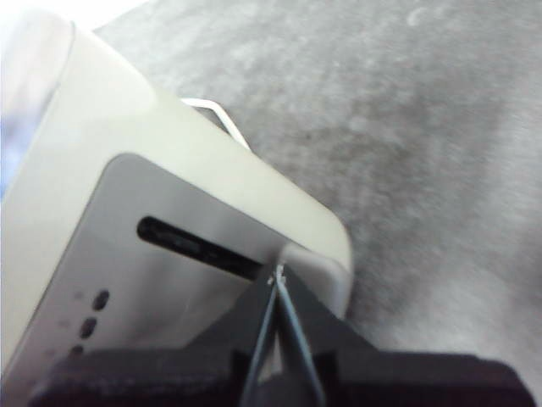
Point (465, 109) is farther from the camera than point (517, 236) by 4.0 cm.
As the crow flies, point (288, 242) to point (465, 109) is 13.8 cm.
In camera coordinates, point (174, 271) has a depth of 11.5 cm.
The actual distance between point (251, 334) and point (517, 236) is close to 14.7 cm.
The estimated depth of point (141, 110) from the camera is 10.8 cm.
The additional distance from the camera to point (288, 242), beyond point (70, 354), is 5.5 cm.
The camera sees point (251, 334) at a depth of 8.5 cm.
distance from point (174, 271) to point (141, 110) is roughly 4.8 cm
